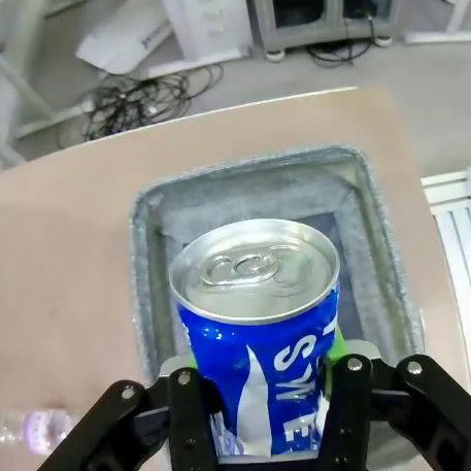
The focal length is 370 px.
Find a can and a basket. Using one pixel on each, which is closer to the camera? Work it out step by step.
Can: pixel (259, 327), depth ~ 9.8 cm
Basket: pixel (248, 172), depth ~ 34.7 cm
Compare the depths: 9.8 < 34.7
Closer: can
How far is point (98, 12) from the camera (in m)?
1.828
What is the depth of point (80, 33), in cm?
179.2
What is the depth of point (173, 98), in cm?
153.9
